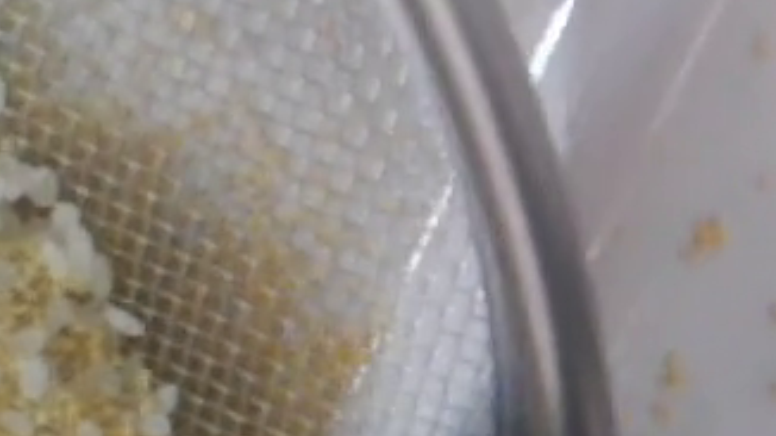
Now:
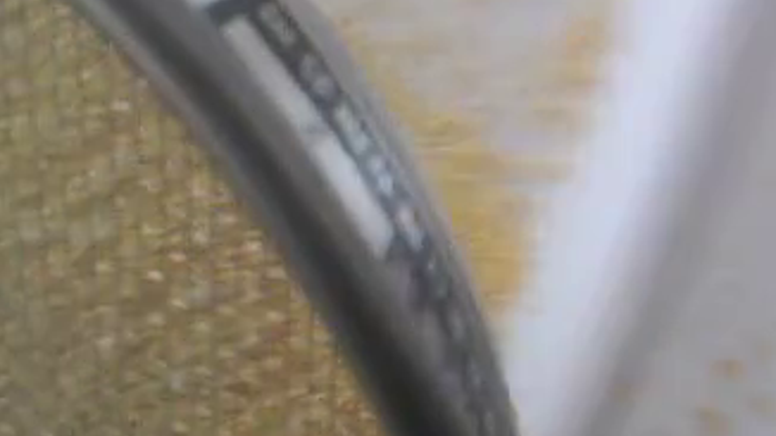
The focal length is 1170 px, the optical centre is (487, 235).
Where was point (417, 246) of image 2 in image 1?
moved
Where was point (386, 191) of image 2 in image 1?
moved
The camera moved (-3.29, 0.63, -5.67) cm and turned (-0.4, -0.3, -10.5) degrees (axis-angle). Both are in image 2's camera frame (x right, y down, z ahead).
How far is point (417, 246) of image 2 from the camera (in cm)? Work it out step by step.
Match in image 1: it moved, so can't triangulate
Estimated depth ~ 8.2 cm
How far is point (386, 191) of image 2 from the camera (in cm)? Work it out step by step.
Match in image 1: it moved, so can't triangulate
Estimated depth ~ 7.9 cm
